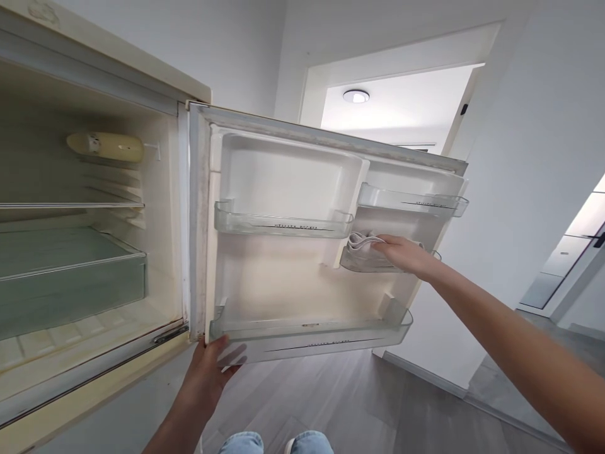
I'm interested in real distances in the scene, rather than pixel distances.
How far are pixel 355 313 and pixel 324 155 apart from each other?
49.2cm

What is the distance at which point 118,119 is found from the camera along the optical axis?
38.5 centimetres

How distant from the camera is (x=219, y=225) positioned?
26.6 centimetres

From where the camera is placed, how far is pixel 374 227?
0.39m

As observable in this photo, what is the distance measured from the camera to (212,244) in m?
0.30

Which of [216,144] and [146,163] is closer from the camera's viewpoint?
[216,144]

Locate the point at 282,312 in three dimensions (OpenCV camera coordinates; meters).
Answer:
(-0.044, 0.259, 0.449)

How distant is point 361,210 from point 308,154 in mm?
168

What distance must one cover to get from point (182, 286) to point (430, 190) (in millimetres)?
593

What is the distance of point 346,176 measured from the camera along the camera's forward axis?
34.7 centimetres

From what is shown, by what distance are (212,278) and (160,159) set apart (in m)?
0.28

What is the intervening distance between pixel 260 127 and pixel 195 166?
121mm

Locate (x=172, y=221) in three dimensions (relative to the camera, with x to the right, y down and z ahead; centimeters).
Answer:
(-24.0, -1.4, 38.1)

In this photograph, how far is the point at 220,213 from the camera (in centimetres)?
25.8

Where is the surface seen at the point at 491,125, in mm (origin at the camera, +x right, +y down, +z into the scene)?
(674, -482, 652)

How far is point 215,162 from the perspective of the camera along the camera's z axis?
25.1 centimetres

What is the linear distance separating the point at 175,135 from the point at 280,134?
171mm

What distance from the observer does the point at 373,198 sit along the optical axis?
29.3 centimetres

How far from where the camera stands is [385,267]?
12.47 inches

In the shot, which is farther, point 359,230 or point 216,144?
point 359,230
